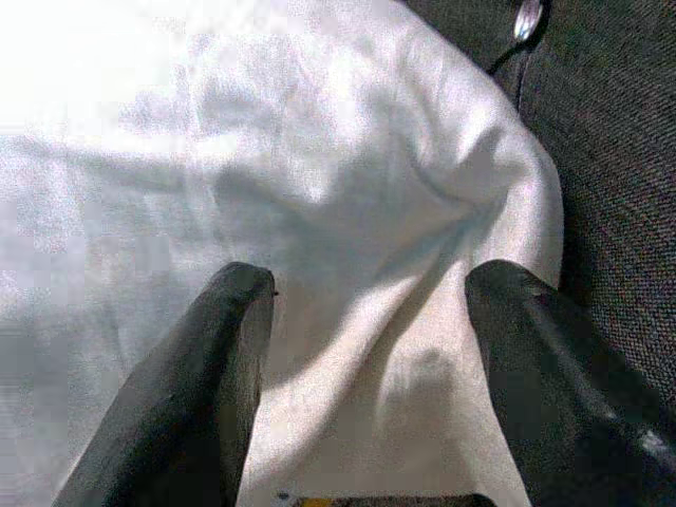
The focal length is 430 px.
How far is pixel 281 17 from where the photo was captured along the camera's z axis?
12.9 cm

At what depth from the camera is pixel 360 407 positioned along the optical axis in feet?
0.487

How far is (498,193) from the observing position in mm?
136

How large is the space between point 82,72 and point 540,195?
134mm

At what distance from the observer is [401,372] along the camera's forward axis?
14.5 centimetres

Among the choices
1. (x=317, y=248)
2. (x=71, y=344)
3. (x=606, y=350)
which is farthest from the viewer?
(x=317, y=248)

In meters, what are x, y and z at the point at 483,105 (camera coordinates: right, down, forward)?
(0.043, -0.043, 0.129)

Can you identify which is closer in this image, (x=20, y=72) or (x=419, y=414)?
(x=20, y=72)

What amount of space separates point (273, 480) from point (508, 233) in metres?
0.110

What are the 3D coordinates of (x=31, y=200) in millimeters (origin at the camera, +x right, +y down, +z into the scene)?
(-78, -12, 108)

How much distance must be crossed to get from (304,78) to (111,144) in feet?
0.181

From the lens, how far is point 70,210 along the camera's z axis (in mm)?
111

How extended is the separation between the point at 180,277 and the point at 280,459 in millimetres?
69

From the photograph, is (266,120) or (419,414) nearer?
(266,120)

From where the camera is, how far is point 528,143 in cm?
13.1

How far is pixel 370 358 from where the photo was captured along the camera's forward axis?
0.483 ft

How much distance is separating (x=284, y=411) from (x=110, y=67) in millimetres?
115

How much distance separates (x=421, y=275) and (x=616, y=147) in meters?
0.072

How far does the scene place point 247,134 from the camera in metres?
0.118

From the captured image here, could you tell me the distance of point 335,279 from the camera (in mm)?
144

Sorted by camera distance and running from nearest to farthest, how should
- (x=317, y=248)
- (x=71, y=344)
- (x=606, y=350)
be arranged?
(x=606, y=350) → (x=71, y=344) → (x=317, y=248)

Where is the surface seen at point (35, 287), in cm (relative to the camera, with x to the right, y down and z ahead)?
(-7.6, 1.0, 10.7)

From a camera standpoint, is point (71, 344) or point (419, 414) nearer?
point (71, 344)
